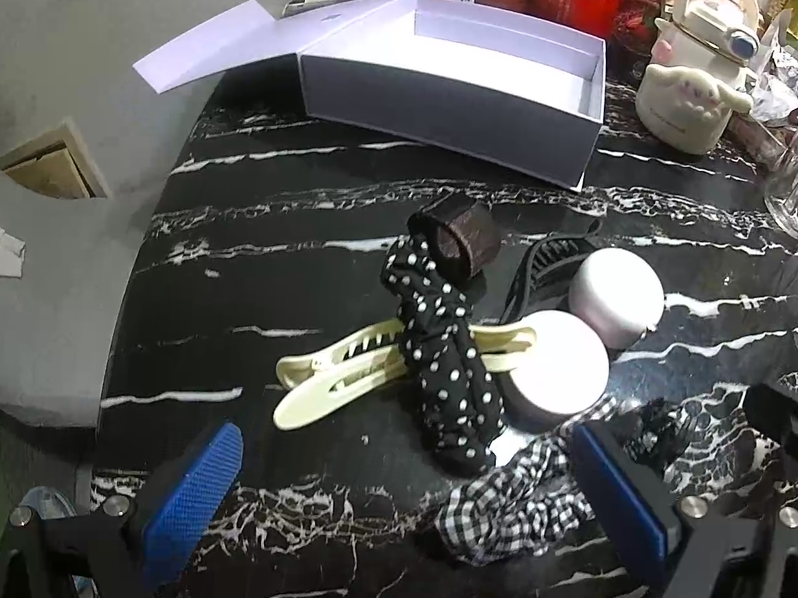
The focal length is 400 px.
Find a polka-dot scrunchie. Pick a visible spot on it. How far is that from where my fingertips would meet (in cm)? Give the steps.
Where the fingertips would meet: pixel (405, 406), depth ~ 13.1 cm
Polka-dot scrunchie: pixel (460, 403), depth ~ 14.2 cm
Forward = object depth - fingertip depth = 14.2 - 13.1 = 1.1 cm
Right of the fingertips ~ 2.0 cm
Down from the fingertips ~ 0.2 cm
Straight-line distance = sqrt(forward**2 + right**2 + down**2) = sqrt(1.1**2 + 2.0**2 + 0.2**2) = 2.3 cm
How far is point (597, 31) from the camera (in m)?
0.340
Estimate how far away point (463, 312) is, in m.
0.149
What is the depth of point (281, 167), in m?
0.262
